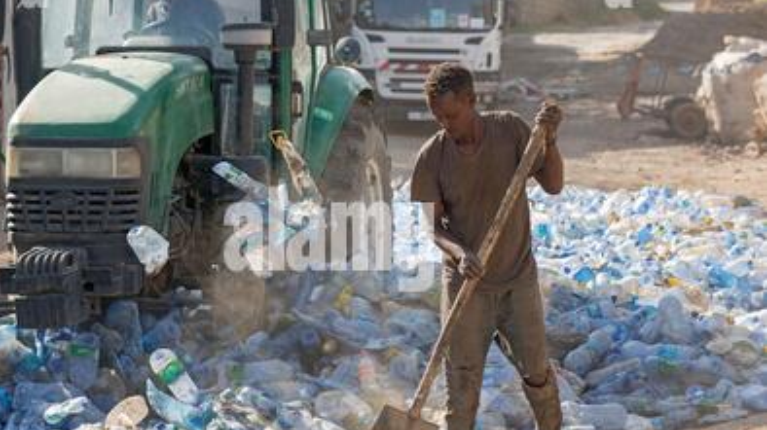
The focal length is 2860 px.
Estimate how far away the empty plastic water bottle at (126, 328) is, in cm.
1392.9
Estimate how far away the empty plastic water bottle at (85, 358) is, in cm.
1338.5
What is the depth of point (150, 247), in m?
13.259
